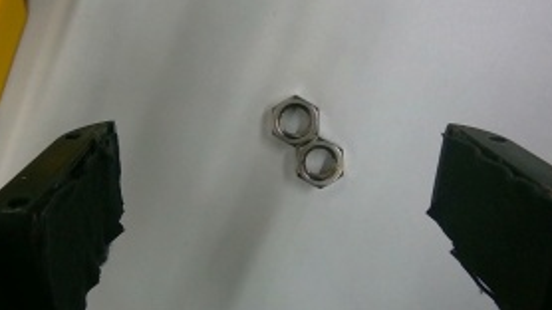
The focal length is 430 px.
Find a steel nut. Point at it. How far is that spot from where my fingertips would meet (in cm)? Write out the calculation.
Where the fingertips would meet: pixel (274, 164), depth ≈ 11.4 cm
Steel nut: pixel (298, 138), depth ≈ 19.2 cm
Forward = object depth - fingertip depth = 19.2 - 11.4 = 7.8 cm
Right of the fingertips ≈ 1.7 cm
Down from the fingertips ≈ -0.6 cm
Straight-line distance = √(forward² + right² + down²) = √(7.8² + 1.7² + (-0.6)²) = 8.0 cm
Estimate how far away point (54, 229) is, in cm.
6.9
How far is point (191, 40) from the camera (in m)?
0.206
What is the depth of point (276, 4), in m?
0.200
